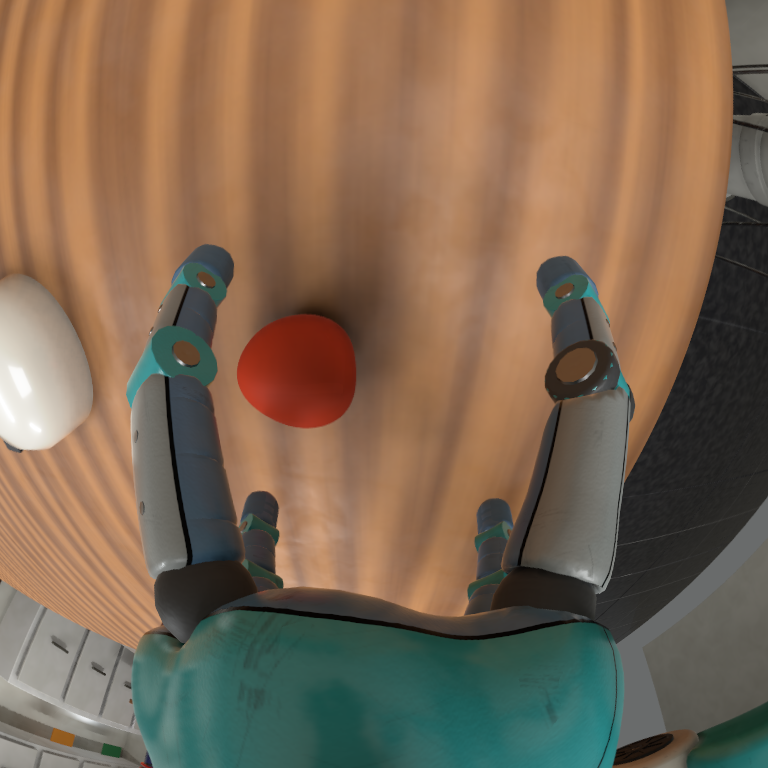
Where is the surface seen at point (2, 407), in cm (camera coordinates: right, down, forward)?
(-24.5, 1.5, 14.0)

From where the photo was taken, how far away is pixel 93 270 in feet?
0.522

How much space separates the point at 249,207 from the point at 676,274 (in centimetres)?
23.4

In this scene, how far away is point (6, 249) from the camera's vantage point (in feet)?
0.470

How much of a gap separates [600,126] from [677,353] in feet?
0.492

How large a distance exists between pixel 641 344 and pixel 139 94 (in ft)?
1.024

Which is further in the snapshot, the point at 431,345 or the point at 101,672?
the point at 101,672

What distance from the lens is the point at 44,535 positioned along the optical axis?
349 mm

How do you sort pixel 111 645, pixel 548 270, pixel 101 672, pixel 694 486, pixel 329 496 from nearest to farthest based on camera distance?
pixel 548 270 → pixel 329 496 → pixel 694 486 → pixel 101 672 → pixel 111 645

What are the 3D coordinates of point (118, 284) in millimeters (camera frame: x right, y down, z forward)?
(-153, -57, 165)

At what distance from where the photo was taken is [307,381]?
140mm

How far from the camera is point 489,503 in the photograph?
0.148m

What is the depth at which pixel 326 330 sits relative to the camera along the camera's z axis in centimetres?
15.3

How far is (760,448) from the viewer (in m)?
1.427

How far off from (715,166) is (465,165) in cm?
15.9

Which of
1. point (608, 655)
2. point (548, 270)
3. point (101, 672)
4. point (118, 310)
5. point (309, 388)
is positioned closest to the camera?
point (608, 655)

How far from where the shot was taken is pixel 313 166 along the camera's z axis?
0.139 m

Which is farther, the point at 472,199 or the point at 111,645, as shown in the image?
the point at 111,645

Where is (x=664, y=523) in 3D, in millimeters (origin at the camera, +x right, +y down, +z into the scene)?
(1806, 898, 1730)

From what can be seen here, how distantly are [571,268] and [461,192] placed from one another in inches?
3.28

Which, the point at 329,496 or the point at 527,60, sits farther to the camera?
the point at 329,496

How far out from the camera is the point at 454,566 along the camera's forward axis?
301 millimetres

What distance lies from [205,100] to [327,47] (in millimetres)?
61
